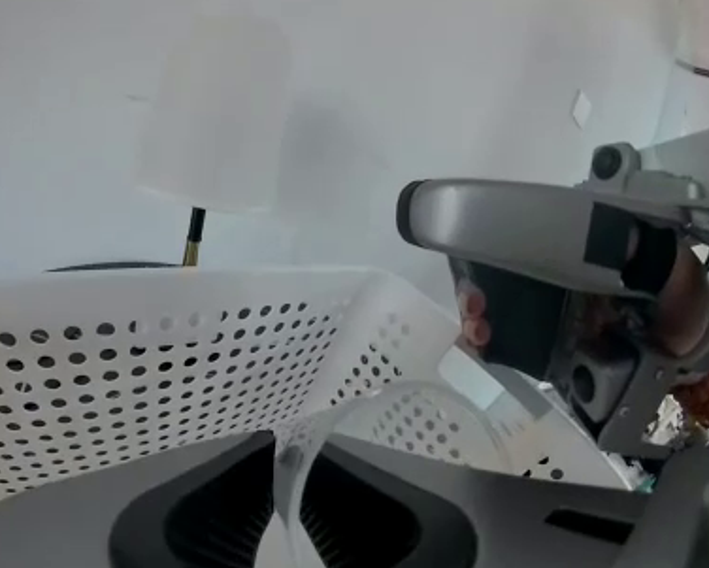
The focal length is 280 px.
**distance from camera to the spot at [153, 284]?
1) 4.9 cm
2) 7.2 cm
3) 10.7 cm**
3)

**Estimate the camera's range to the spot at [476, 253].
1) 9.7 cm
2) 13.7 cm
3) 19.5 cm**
1)

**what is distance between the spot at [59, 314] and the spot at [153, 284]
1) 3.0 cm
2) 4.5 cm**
2)

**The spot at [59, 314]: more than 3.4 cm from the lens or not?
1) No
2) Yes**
2)

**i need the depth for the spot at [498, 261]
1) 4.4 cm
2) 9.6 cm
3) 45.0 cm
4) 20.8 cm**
2)

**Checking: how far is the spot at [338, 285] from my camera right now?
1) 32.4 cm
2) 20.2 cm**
2)

